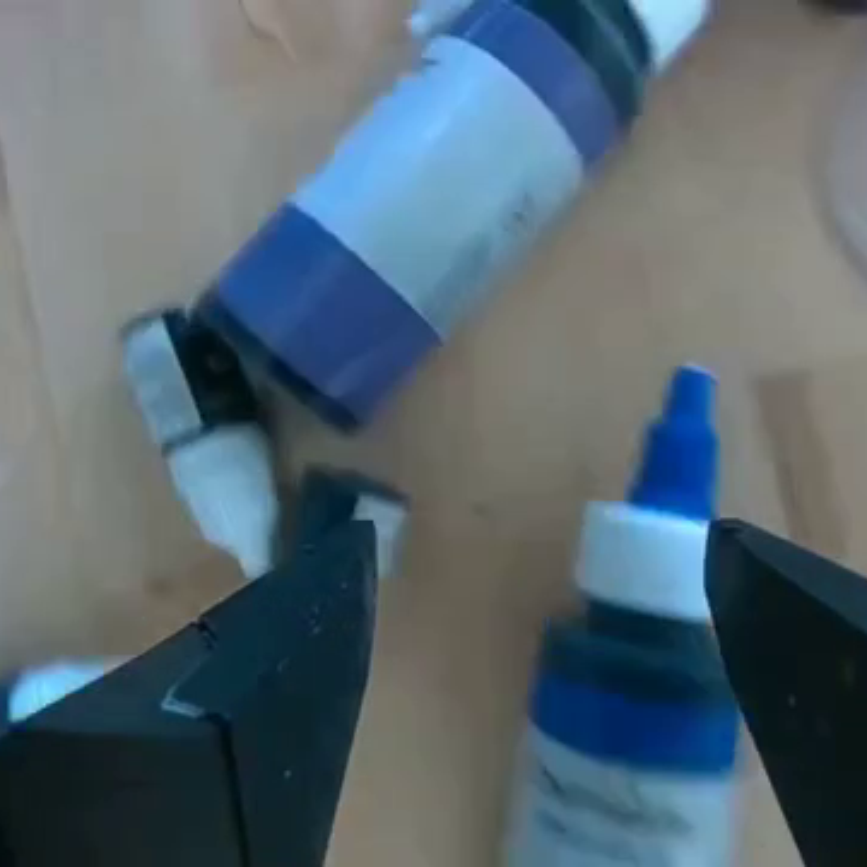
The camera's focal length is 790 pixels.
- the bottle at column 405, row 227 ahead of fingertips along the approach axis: 37 millimetres
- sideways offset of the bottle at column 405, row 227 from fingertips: left: 24 millimetres
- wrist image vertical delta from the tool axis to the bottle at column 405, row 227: up: 42 millimetres
